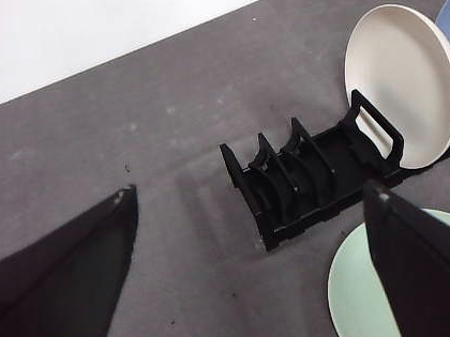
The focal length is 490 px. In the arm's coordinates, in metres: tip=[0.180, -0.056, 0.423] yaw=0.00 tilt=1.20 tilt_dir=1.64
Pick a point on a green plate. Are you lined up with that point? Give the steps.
Green plate: pixel (361, 299)
Going straight down, the gripper lands: below the image
Offset right in the image ~ 0.045 m
Offset up in the image ~ 0.166 m
Image right, in the arm's axes = (cos(yaw), sin(yaw)) = (cos(0.00), sin(0.00)) = (1.000, 0.000)
Image up, in the arm's axes = (-sin(yaw), cos(yaw)) = (0.000, 1.000)
Move = offset right * image right + offset up * image up = 0.045 * (1.000, 0.000) + 0.166 * (0.000, 1.000) = (0.045, 0.166) m
Target = tip + move = (0.180, -0.056) + (0.045, 0.166) = (0.225, 0.110) m
Distance to move = sqrt(0.045**2 + 0.166**2) = 0.172 m
Lined up (within 0.02 m)? 0.172 >= 0.02, so no
